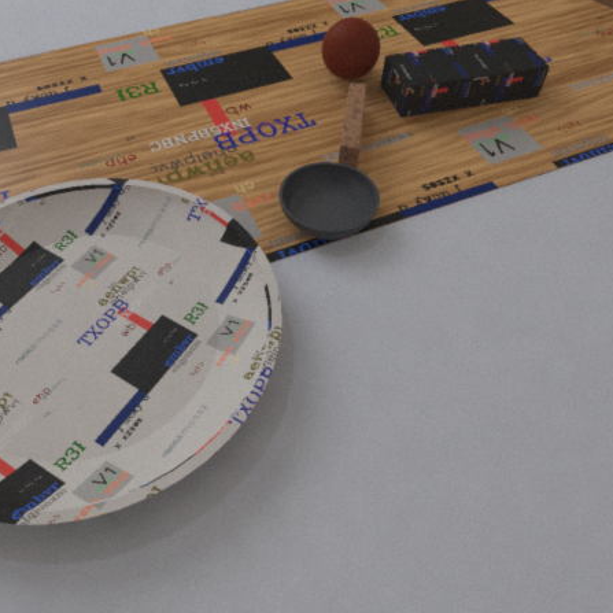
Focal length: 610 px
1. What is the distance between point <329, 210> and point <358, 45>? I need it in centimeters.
13 cm
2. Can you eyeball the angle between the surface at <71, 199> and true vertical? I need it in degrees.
56°
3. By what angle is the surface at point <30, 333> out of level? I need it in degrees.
0°
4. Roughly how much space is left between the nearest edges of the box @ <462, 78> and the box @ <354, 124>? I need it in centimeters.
2 cm
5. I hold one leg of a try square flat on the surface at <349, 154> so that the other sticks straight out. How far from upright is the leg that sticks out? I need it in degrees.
88°
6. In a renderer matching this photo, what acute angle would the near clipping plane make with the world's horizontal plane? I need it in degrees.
37°
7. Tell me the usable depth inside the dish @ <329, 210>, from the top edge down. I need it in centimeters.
1 cm
